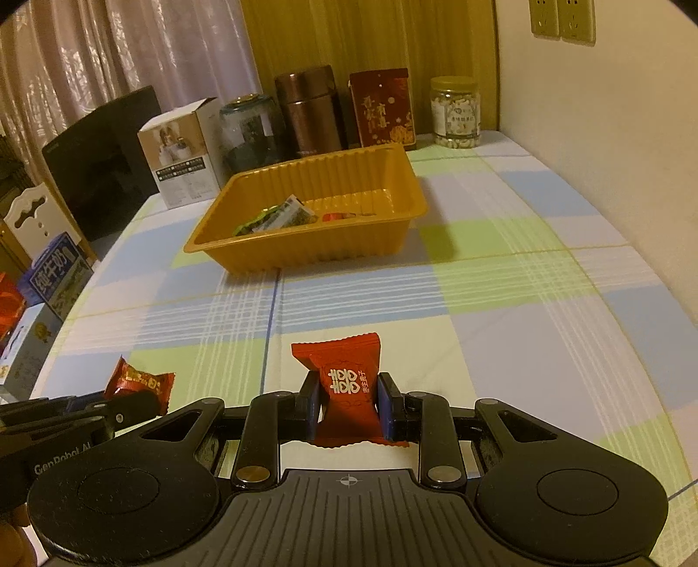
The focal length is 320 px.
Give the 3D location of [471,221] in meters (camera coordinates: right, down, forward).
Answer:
(0.159, -0.104, 0.391)

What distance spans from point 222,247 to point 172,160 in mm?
328

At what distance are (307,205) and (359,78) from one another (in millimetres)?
255

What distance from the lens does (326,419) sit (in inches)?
4.86

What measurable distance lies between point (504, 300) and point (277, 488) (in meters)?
0.29

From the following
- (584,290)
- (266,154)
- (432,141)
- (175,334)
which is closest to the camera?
(584,290)

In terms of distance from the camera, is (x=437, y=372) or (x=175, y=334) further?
(x=175, y=334)

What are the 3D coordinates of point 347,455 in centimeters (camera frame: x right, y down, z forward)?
(-0.1, 11.0, 21.8)

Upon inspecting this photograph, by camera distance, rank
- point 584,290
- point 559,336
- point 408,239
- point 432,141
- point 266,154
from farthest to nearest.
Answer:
point 432,141 → point 266,154 → point 408,239 → point 584,290 → point 559,336

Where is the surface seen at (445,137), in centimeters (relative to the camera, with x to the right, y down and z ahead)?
(19.0, -32.3, 56.1)

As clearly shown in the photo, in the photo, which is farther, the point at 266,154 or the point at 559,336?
the point at 266,154

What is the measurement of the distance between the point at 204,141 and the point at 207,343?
15.38 inches

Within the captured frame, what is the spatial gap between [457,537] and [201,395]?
284 millimetres

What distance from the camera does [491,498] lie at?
4.8 centimetres

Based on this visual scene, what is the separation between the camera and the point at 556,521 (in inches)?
1.50

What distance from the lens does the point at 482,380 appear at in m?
0.24

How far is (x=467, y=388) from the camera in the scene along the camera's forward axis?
23.9 cm

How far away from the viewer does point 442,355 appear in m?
0.27

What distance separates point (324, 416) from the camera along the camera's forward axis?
12.4cm

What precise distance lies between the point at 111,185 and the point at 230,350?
0.78 meters

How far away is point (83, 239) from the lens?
2.564 ft

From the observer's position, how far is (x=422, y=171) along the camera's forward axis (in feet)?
1.68

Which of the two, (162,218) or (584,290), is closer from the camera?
(584,290)
